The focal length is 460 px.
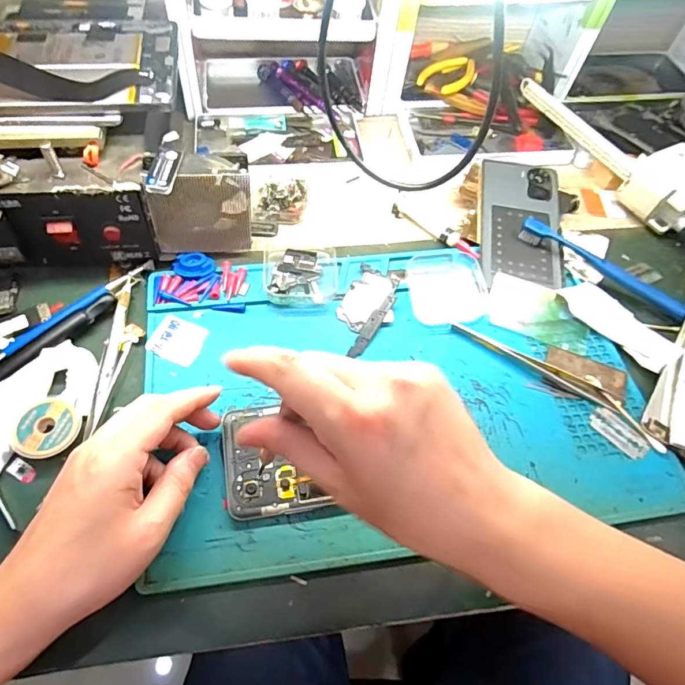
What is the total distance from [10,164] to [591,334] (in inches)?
18.50

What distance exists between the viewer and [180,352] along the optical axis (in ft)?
1.172

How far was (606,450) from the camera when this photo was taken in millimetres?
352

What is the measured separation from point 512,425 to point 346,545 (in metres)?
0.152

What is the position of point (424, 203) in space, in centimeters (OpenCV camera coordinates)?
(8.0, -13.8, 47.1)

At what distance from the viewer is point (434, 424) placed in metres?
0.203

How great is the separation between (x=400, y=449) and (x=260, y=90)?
52.2 cm

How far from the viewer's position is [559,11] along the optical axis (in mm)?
543

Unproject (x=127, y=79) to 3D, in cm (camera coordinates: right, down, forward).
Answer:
(-17.0, -20.6, 35.2)

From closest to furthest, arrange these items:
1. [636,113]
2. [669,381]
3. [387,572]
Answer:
[387,572]
[669,381]
[636,113]

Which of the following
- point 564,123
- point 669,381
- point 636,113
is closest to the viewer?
point 669,381

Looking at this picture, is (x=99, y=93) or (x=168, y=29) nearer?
(x=99, y=93)

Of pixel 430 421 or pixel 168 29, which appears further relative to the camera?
pixel 168 29

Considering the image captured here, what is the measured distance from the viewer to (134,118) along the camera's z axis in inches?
13.85

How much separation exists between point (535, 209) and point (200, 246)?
1.050 feet

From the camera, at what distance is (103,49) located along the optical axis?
1.205 feet

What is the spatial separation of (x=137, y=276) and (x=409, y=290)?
233 mm

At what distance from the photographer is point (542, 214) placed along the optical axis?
46.2cm

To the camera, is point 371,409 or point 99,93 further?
point 99,93

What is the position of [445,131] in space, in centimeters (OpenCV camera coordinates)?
(11.4, -24.0, 54.0)

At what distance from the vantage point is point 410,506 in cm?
19.3

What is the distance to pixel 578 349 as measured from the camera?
395 millimetres

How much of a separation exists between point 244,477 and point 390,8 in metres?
0.455
